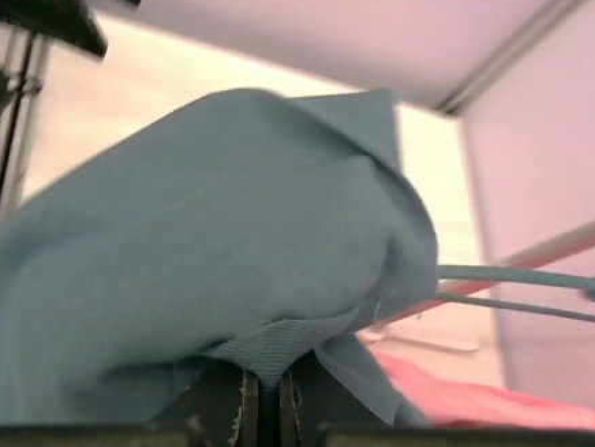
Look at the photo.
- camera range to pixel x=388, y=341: 747 millimeters
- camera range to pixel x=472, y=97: 1007 millimeters
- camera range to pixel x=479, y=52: 939 millimeters
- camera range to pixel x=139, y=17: 841 millimeters
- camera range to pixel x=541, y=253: 475 millimeters
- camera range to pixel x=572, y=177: 786 millimeters
